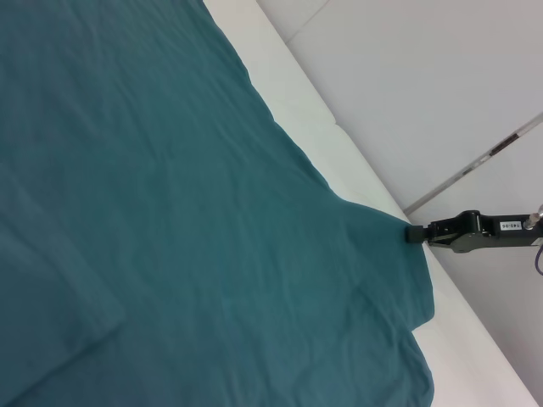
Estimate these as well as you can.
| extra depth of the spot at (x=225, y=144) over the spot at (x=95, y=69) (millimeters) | 86 |
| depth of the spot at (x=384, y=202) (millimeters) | 780 |
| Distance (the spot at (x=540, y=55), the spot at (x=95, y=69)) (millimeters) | 628 |
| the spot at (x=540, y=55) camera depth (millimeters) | 729 |
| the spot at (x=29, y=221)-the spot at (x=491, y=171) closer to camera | spot at (x=29, y=221) |
